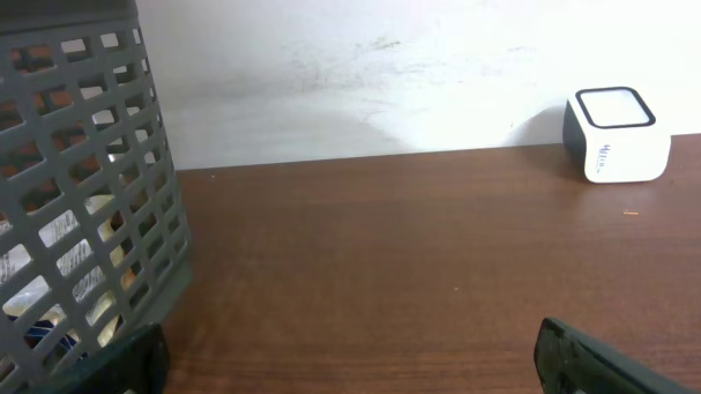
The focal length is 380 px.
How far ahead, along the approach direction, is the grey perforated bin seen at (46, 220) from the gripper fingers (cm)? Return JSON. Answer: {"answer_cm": 12.4}
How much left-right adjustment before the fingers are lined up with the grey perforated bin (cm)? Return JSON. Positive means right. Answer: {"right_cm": -18.3}
